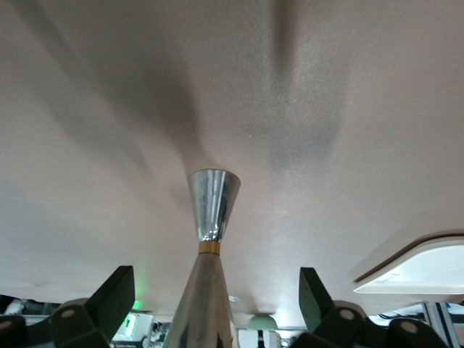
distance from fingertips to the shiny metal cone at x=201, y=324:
3 cm
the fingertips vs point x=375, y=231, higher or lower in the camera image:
lower
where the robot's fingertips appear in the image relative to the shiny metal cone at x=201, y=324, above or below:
above
